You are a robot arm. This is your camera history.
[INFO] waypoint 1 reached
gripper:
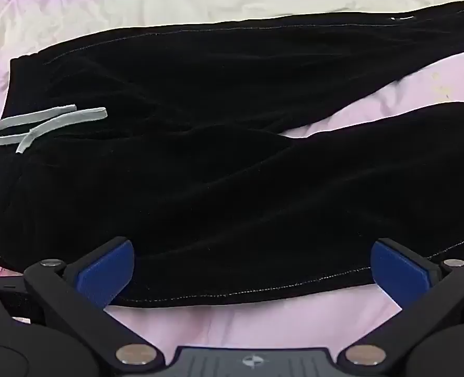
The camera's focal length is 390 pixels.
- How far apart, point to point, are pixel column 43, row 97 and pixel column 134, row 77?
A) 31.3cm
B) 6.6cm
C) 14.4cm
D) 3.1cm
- C)
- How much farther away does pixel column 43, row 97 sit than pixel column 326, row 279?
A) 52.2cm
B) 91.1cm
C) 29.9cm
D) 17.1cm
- D)
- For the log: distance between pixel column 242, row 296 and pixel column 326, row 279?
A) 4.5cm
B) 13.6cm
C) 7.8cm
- C)
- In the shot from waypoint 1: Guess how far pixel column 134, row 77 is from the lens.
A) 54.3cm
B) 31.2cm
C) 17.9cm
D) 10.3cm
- A)
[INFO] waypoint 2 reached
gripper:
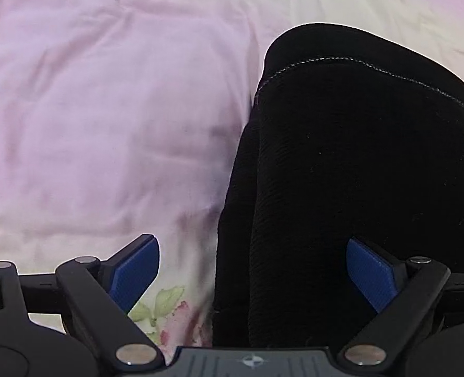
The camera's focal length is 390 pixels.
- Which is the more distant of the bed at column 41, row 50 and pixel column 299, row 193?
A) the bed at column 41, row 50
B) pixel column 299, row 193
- A)
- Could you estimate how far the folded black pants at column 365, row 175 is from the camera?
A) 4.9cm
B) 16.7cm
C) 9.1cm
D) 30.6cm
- B)
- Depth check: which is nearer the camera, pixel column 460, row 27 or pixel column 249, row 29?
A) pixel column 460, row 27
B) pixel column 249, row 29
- B)
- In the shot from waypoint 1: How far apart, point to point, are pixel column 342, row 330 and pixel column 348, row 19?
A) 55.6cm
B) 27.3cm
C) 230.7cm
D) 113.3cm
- A)
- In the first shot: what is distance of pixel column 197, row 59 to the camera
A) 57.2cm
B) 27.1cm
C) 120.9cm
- A)
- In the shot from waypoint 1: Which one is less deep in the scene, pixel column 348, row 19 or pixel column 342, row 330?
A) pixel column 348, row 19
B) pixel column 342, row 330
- B)
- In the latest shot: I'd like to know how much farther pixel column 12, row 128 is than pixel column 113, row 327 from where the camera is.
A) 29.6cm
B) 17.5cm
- B)
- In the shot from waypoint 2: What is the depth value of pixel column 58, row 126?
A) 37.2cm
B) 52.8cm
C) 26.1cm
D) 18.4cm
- C)
